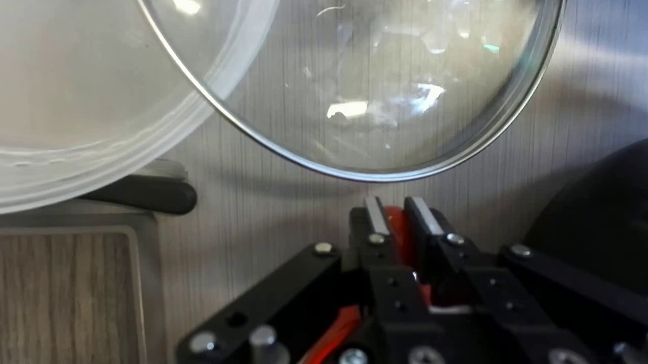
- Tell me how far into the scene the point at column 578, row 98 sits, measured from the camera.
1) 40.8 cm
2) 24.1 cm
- 2
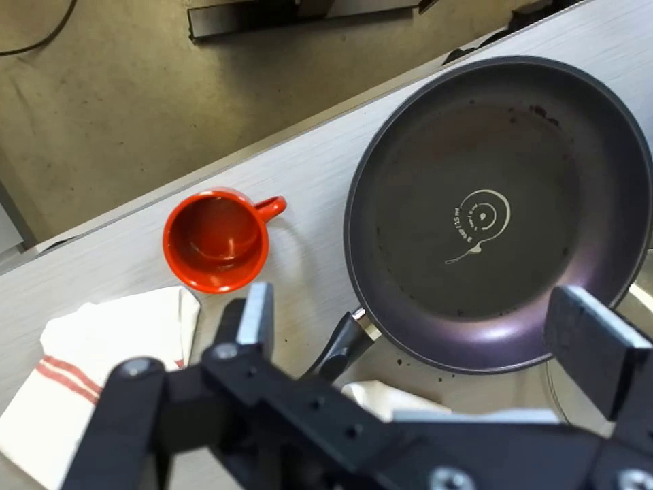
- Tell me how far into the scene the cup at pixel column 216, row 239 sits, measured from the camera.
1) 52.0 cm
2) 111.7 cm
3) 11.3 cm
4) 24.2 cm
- 1
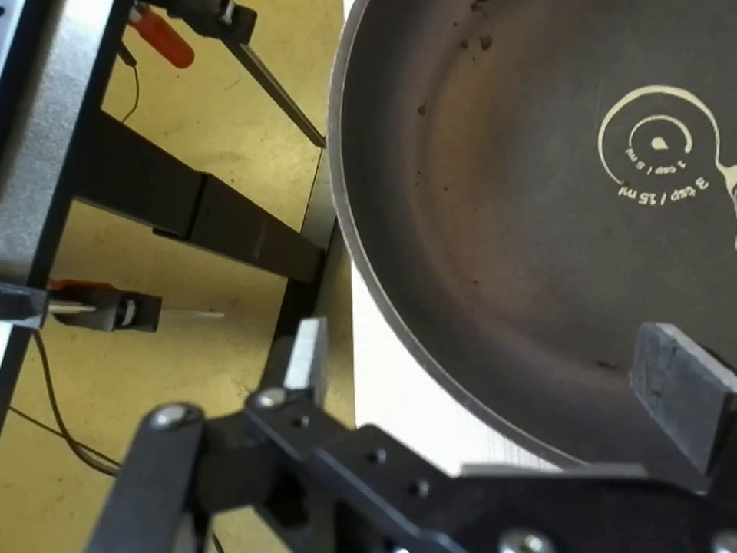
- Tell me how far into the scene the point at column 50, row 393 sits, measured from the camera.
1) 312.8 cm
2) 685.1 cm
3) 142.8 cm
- 3
